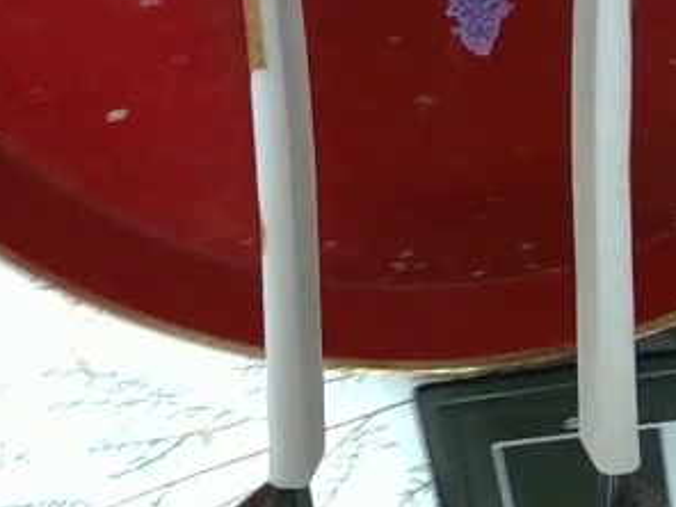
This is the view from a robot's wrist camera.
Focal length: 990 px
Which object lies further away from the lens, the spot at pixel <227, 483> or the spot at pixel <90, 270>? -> The spot at pixel <227, 483>, I'd say.
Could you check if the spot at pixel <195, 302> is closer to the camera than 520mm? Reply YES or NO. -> YES
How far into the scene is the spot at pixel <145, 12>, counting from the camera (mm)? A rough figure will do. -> About 218mm.
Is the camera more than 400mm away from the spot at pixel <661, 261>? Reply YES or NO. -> NO
